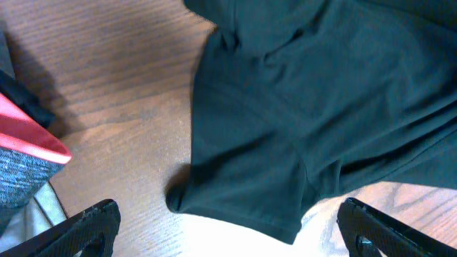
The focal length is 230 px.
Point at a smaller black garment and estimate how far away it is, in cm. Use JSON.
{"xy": [13, 89], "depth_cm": 17.7}
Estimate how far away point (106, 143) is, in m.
0.235
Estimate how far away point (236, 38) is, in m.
0.266
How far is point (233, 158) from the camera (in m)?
0.256
